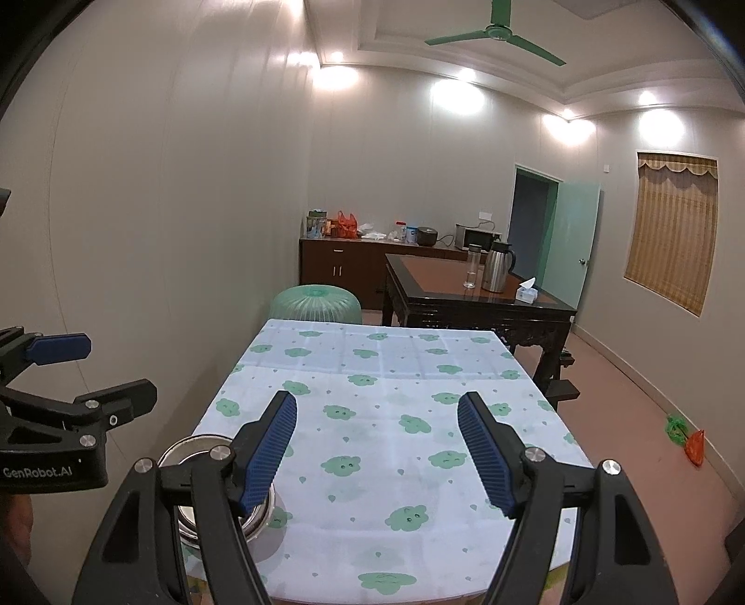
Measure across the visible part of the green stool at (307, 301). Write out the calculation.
True span ≈ 51.1 cm
Endpoints: (273, 300), (360, 305)
Apparent span = √((360 − 273)² + (305 − 300)²) = 87 px
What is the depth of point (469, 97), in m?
2.66
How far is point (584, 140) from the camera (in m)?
2.51
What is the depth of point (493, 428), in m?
0.09
